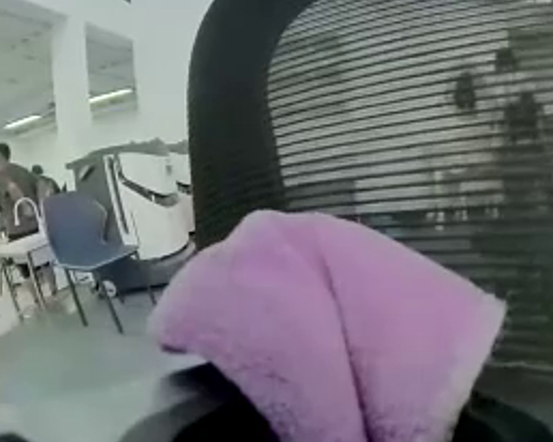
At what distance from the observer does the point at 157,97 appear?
3.242m

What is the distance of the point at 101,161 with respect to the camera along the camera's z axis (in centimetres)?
213.9

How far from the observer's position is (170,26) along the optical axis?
9.869 ft

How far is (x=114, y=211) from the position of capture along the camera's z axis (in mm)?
2219

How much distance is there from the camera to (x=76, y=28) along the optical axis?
246.5 centimetres
